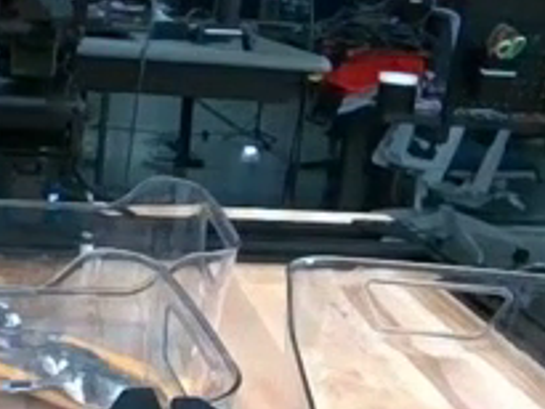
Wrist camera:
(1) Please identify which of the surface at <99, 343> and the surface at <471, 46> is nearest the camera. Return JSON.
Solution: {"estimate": "surface at <99, 343>"}
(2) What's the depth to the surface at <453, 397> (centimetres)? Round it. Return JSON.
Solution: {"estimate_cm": 57}
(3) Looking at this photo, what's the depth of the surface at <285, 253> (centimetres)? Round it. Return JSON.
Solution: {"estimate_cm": 80}
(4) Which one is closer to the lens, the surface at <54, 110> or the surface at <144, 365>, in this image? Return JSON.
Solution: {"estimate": "surface at <144, 365>"}
